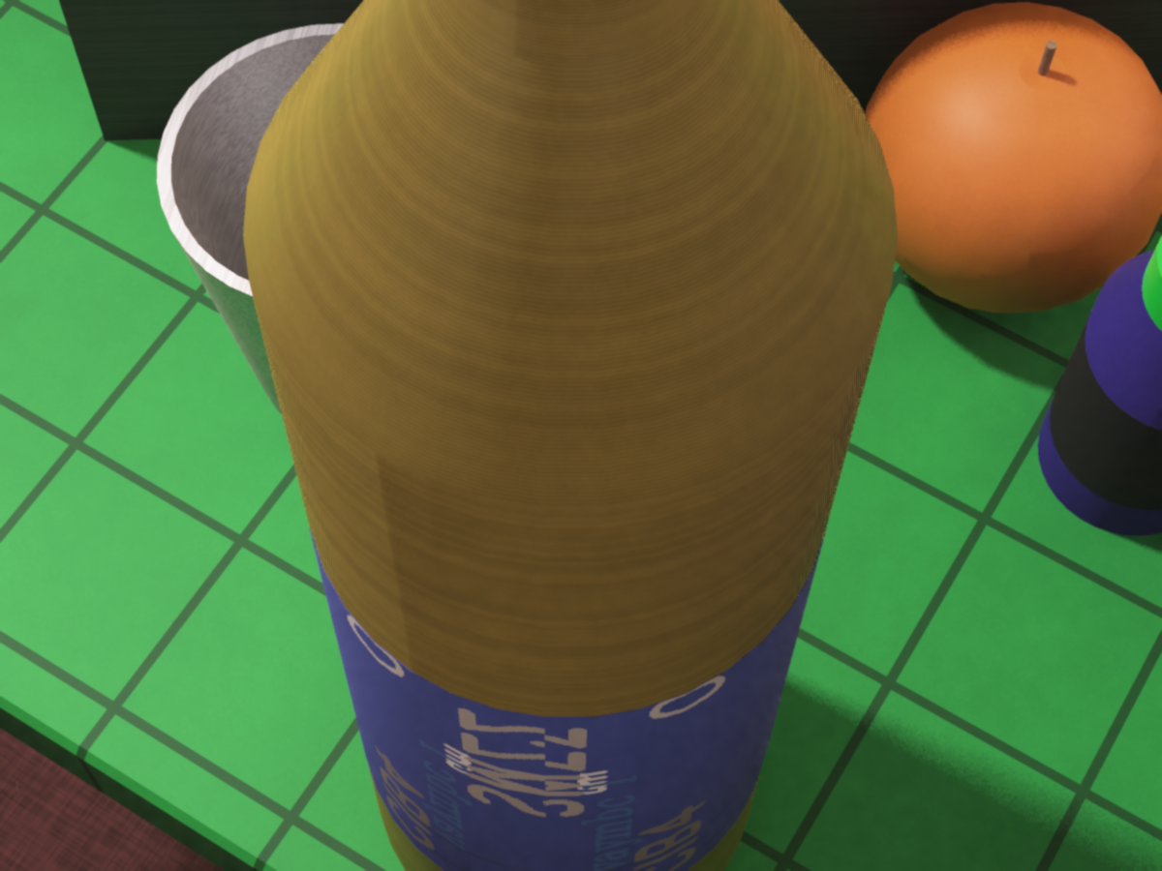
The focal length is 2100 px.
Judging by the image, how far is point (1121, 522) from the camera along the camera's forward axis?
1.683 feet

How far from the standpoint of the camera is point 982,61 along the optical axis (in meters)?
0.499

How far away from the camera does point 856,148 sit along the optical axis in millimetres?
273

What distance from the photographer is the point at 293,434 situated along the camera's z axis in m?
0.297

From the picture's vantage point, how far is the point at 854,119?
0.278m

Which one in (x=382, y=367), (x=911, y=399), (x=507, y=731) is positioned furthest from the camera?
(x=911, y=399)

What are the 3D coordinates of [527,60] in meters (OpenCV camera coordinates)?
(-0.006, -0.041, 0.230)

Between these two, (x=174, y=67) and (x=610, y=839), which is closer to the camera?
(x=610, y=839)

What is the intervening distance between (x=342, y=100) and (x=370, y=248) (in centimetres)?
1.9

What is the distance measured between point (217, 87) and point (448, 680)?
0.650 ft

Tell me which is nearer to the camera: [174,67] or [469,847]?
[469,847]

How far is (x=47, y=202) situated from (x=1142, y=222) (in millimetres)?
282

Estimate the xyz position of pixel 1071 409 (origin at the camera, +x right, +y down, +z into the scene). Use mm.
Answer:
(116, -6, 496)

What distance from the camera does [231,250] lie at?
507 mm

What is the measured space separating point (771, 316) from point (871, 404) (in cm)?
28.2

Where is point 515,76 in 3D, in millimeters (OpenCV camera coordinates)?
(-7, -39, 231)

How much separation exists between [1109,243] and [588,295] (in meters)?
0.286

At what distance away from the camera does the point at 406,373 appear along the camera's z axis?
25.8 cm

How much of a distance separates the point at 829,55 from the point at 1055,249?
0.295 ft

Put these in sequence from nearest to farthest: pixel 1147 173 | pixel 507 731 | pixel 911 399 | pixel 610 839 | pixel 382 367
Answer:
pixel 382 367, pixel 507 731, pixel 610 839, pixel 1147 173, pixel 911 399

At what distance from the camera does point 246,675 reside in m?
0.499

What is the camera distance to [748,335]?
0.842 ft
